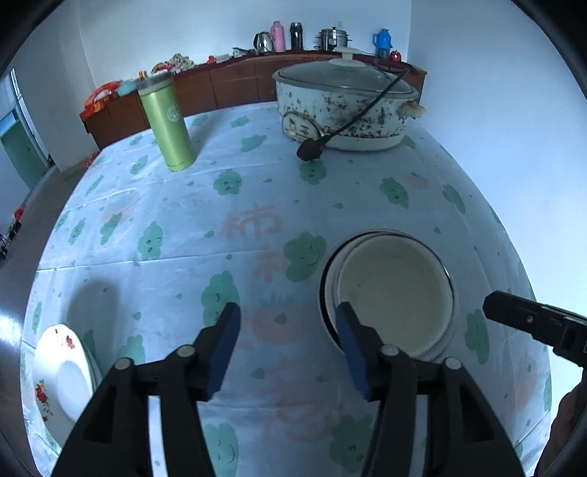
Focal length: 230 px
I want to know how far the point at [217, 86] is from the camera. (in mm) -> 1528 millimeters.
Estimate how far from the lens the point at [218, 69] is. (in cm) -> 139.3 centimeters.
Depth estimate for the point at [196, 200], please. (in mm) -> 311 millimeters.
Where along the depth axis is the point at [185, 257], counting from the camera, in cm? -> 25.8 centimeters.
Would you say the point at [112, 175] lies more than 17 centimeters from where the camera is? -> Yep.
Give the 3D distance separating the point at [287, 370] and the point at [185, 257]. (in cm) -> 17.7 centimeters.
